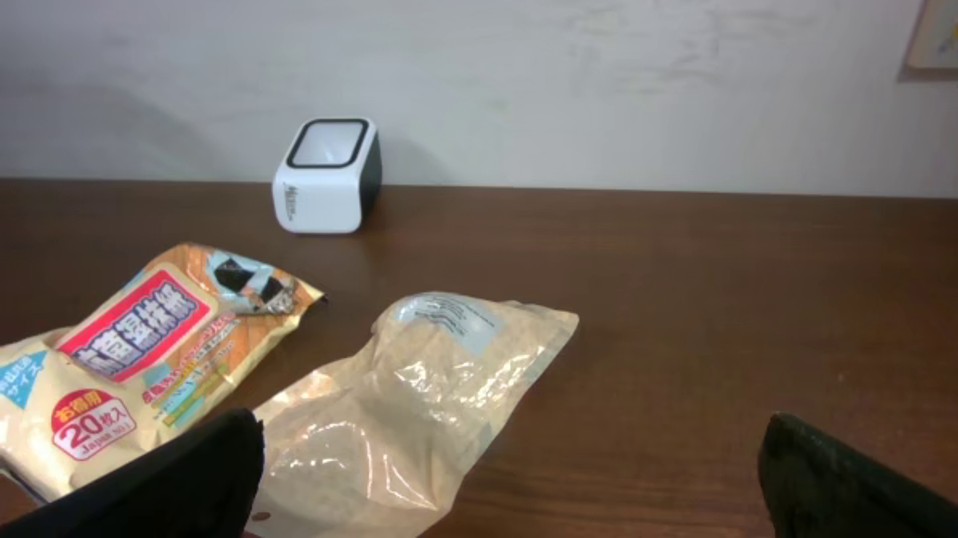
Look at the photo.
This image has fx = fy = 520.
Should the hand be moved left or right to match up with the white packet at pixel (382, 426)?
left

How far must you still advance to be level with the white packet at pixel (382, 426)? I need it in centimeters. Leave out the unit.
14.8

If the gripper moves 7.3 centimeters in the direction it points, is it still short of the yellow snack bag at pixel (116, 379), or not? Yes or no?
Yes

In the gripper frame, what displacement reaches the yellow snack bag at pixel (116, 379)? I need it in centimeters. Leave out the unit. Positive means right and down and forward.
[-23.0, 12.4, 16.8]

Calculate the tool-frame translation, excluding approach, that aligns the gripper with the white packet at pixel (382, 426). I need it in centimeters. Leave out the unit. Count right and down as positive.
[-7.1, 13.9]

